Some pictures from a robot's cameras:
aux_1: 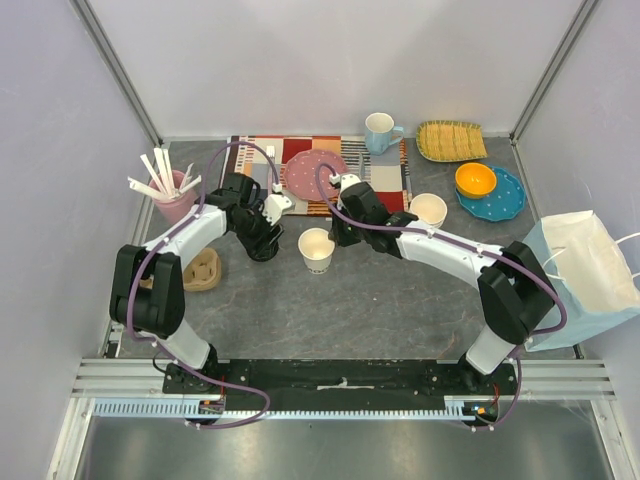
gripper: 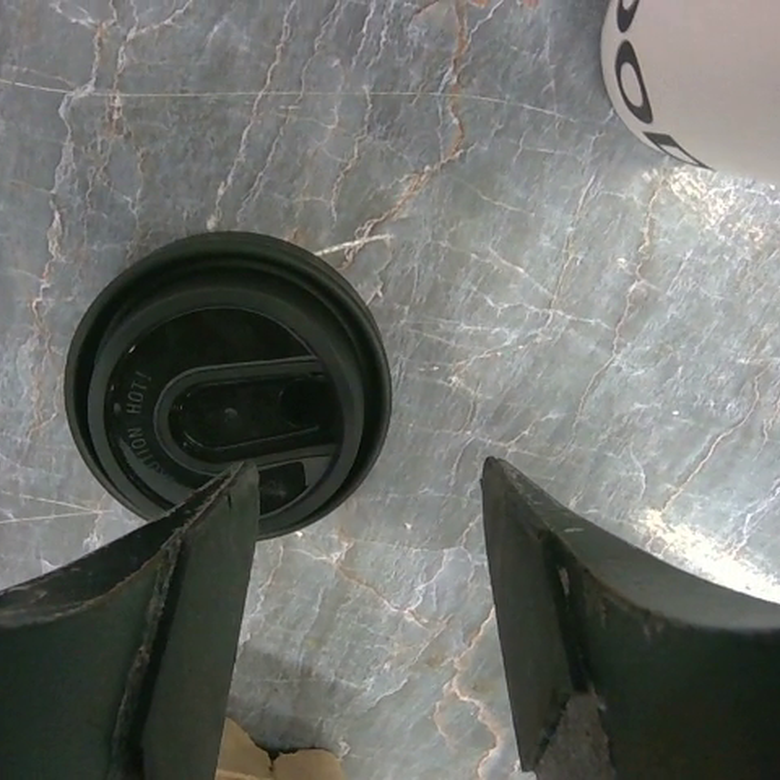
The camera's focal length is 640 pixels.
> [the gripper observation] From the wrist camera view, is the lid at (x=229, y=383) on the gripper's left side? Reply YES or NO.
YES.
